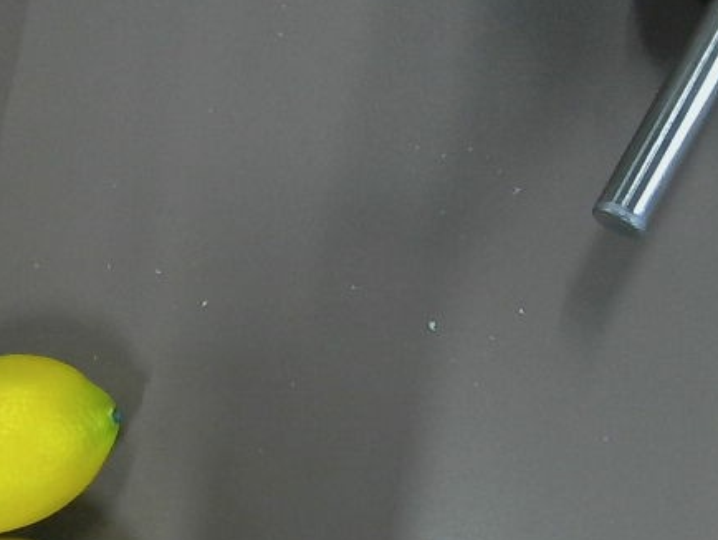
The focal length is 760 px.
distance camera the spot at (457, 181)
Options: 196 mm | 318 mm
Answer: 318 mm
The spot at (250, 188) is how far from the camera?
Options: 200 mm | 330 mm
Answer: 330 mm
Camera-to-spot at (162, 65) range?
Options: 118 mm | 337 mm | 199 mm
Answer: 337 mm
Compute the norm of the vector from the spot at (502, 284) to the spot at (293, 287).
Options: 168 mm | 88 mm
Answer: 88 mm
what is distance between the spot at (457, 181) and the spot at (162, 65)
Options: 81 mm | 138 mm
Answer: 138 mm
